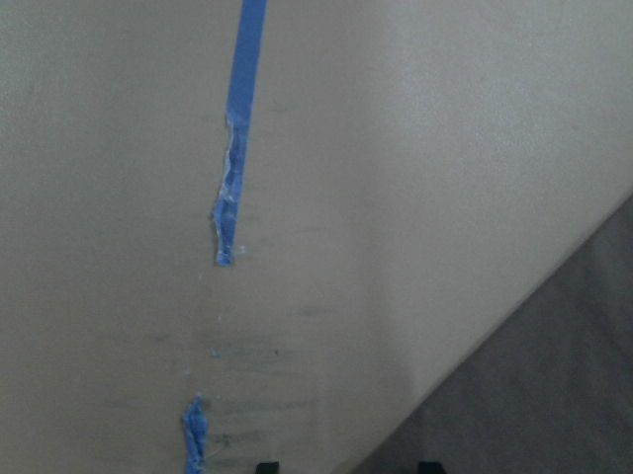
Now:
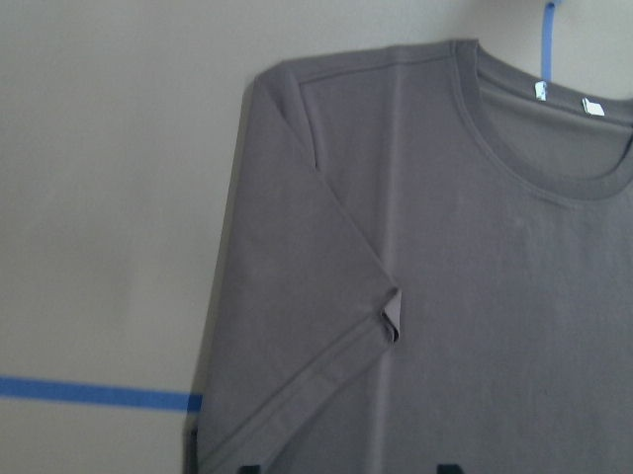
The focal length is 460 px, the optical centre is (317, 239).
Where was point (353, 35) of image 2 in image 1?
out of view
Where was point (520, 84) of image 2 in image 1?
out of view
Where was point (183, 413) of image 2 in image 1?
out of view
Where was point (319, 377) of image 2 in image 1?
out of view
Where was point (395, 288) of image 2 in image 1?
out of view
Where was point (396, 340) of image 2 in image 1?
out of view
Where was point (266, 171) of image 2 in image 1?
out of view
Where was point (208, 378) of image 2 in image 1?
out of view
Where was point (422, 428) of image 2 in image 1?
out of view
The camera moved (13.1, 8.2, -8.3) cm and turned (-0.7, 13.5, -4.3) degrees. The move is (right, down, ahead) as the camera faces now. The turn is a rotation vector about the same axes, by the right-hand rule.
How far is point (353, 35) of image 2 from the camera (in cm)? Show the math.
Match in image 1: out of view, so can't triangulate
Estimated depth ~ 32.6 cm
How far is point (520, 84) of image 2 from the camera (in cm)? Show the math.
Match in image 1: out of view, so can't triangulate
Estimated depth ~ 36.5 cm
